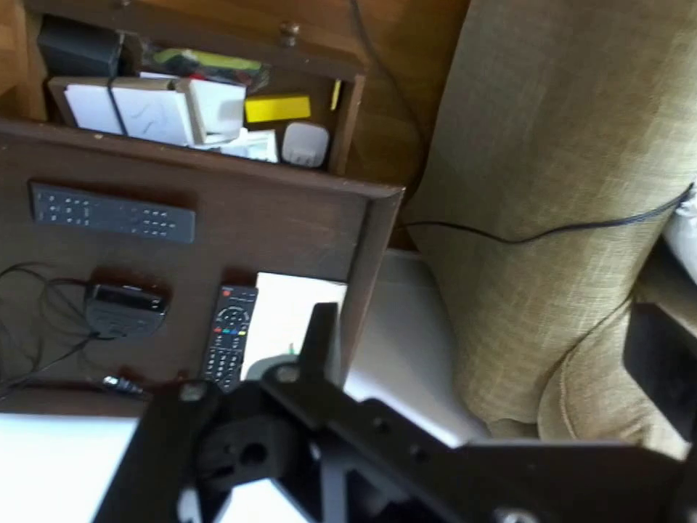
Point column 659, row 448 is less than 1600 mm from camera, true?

Yes

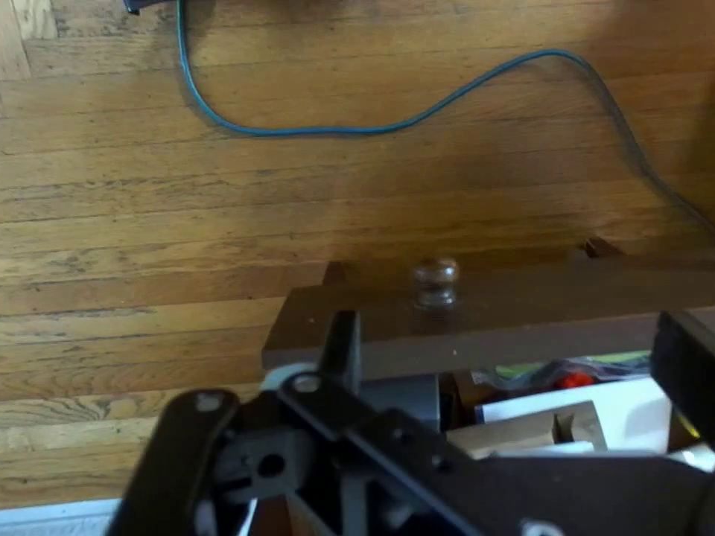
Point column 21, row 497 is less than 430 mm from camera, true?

No

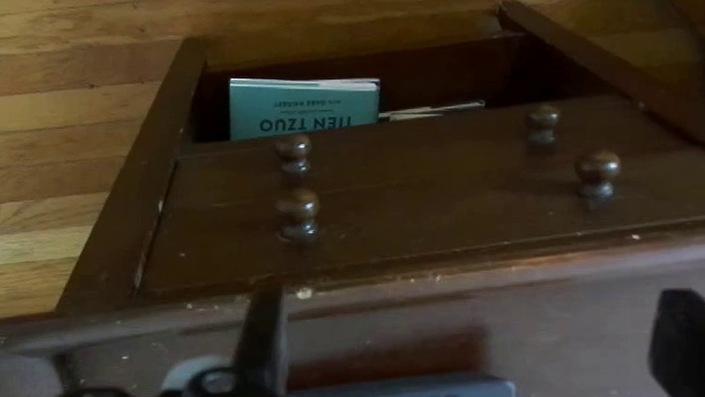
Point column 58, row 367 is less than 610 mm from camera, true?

Yes

